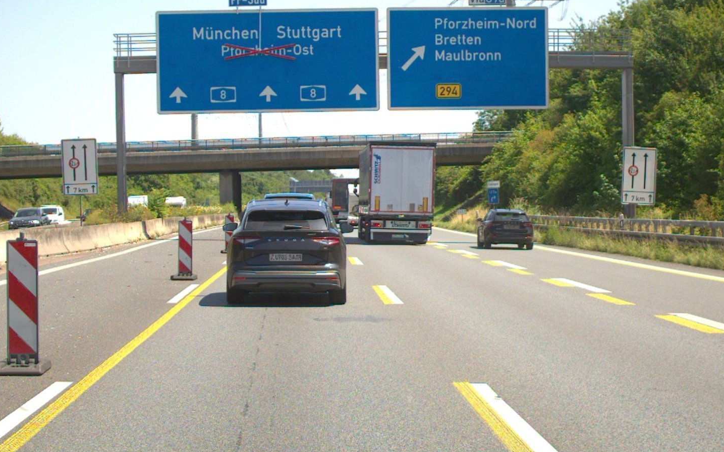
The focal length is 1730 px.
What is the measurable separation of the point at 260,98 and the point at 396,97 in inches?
224

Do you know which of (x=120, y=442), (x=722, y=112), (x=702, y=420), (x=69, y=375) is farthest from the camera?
(x=722, y=112)

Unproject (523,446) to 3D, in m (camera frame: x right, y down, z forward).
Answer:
(1.03, 1.39, 10.99)

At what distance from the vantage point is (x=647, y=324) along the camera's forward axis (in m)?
22.6

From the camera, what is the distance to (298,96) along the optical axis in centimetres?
7238

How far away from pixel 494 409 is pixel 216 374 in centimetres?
333

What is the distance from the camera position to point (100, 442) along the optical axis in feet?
35.9

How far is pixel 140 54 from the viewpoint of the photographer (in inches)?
2847

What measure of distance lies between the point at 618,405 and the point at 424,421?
1.75 meters

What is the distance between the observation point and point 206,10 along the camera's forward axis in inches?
2842

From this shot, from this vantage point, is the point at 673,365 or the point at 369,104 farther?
the point at 369,104

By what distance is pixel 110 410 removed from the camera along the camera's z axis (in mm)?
12695

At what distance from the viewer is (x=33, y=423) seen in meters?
12.0

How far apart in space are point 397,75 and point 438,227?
27.3 feet

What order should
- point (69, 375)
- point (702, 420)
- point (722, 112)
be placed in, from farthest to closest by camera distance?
point (722, 112) > point (69, 375) > point (702, 420)

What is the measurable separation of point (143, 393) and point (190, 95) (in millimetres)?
58837

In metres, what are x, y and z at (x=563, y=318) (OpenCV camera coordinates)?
(2.76, 1.25, 23.69)

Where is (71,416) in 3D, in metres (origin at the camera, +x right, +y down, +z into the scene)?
(-2.06, 1.35, 12.25)

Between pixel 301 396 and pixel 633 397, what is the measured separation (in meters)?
2.66

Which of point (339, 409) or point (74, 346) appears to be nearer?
point (339, 409)

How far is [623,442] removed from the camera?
1130cm

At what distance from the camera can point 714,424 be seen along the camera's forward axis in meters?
12.3
